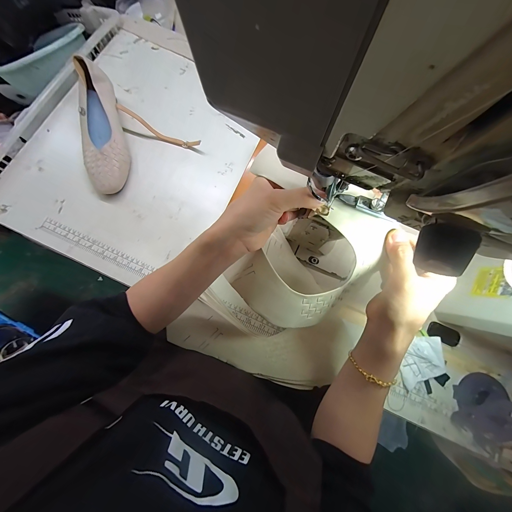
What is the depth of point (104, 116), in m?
0.388
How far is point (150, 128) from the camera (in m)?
0.439
